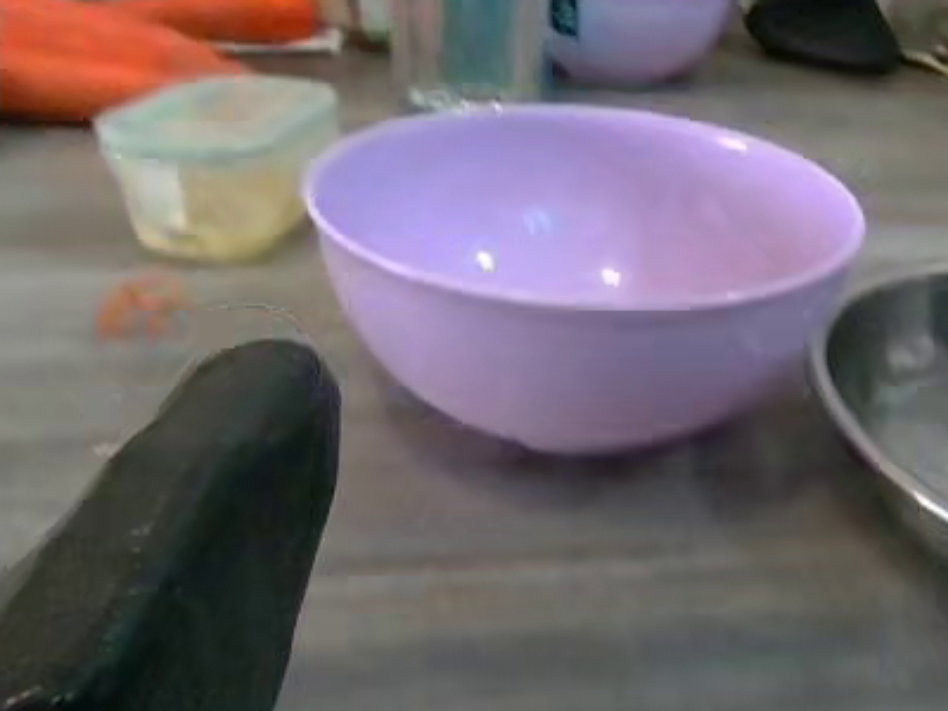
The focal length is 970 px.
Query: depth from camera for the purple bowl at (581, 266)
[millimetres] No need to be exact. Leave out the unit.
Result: 306
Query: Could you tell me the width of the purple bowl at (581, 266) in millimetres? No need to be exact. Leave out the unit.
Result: 117
